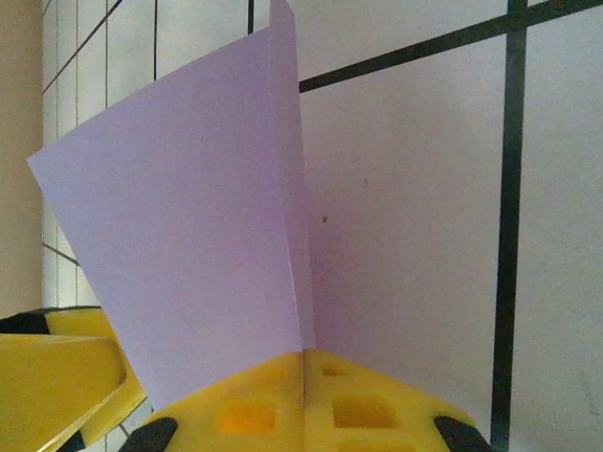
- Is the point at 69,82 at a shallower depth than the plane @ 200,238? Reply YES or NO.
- NO.
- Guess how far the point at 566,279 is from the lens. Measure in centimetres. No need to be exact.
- 8 centimetres.
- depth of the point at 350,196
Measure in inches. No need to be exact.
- 5 inches.
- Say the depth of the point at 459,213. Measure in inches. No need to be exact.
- 4 inches.
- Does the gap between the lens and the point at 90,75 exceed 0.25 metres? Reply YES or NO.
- YES.
